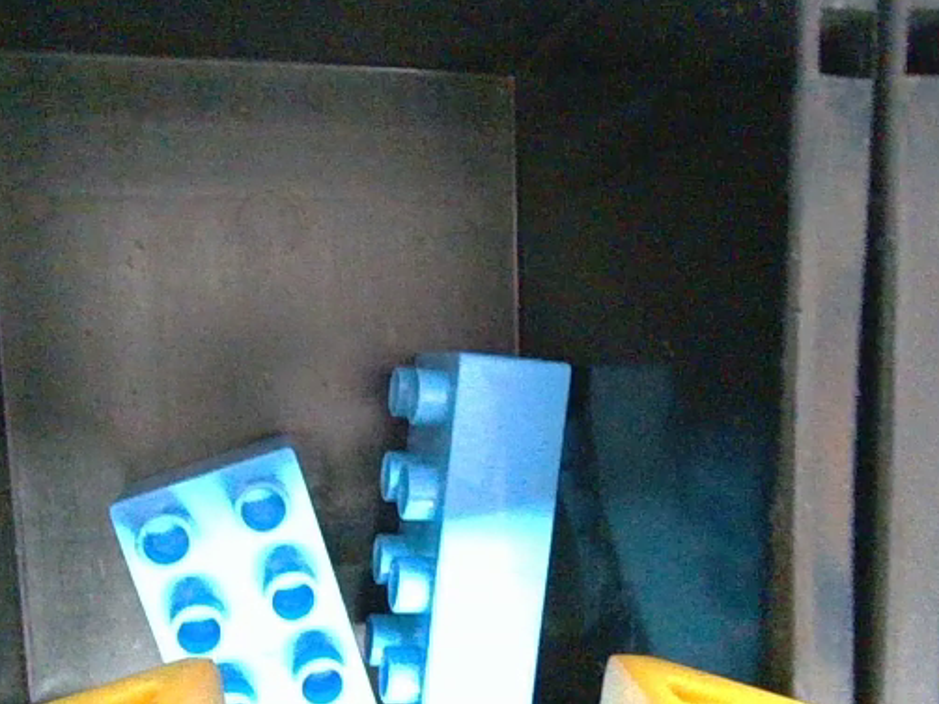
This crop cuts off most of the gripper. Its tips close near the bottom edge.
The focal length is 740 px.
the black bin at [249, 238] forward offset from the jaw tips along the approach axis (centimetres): 7
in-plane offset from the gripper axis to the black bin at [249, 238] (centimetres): 3 left, then 4 up
